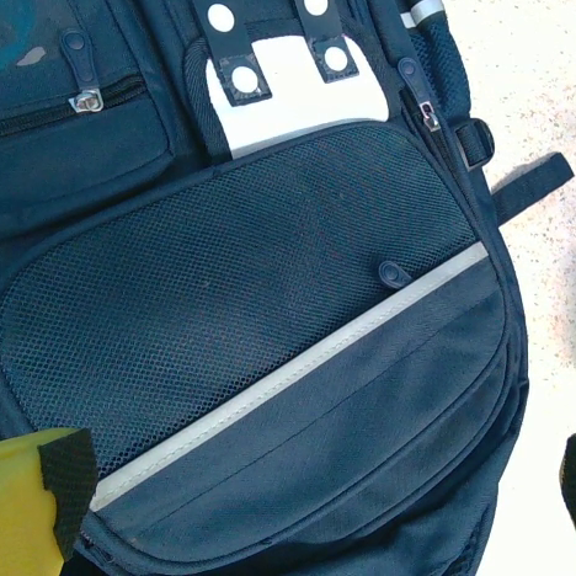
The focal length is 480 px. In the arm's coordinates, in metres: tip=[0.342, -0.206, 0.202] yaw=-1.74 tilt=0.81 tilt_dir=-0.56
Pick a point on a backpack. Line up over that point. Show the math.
Backpack: at (214, 250)
Where the gripper would land: (219, 431)
Gap right in the image ≈ -0.007 m
Gap up in the image ≈ 0.080 m
Image right, in the arm's axes = (cos(yaw), sin(yaw)) = (cos(-1.74), sin(-1.74)) = (-0.168, -0.986)
Image up, in the arm's axes = (-sin(yaw), cos(yaw)) = (0.986, -0.168)
Move = gap right × image right + gap up × image up = -0.007 × (-0.168, -0.986) + 0.080 × (0.986, -0.168) = (0.080, -0.007) m
New position = tip + move = (0.342, -0.206) + (0.080, -0.007) = (0.422, -0.213) m
Distance to move = √(0.080² + (-0.007)²) = 0.080 m
Lined up to begin with (within 0.02 m)? 0.080 ≥ 0.02, so no
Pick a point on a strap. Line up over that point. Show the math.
Strap: at (548, 176)
Where the gripper would land: (219, 431)
Gap right in the image ≈ 0.266 m
Gap up in the image ≈ 0.195 m
Image right, in the arm's axes = (cos(yaw), sin(yaw)) = (cos(-1.74), sin(-1.74)) = (-0.168, -0.986)
Image up, in the arm's axes = (-sin(yaw), cos(yaw)) = (0.986, -0.168)
Move = gap right × image right + gap up × image up = 0.266 × (-0.168, -0.986) + 0.195 × (0.986, -0.168) = (0.148, -0.295) m
New position = tip + move = (0.342, -0.206) + (0.148, -0.295) = (0.490, -0.501) m
Distance to move = √(0.148² + (-0.295)²) = 0.330 m
Lined up to begin with (within 0.02 m)? 0.330 ≥ 0.02, so no
